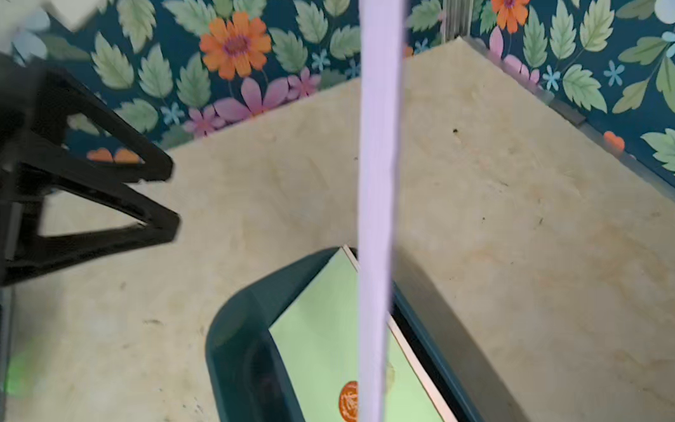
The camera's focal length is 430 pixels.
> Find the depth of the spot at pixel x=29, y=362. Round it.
45 cm
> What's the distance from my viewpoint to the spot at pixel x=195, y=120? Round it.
71 cm
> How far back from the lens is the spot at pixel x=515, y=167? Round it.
54 cm
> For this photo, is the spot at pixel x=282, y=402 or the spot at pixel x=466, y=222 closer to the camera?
the spot at pixel x=282, y=402
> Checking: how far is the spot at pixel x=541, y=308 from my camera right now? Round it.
41 cm
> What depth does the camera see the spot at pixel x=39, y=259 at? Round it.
18 cm
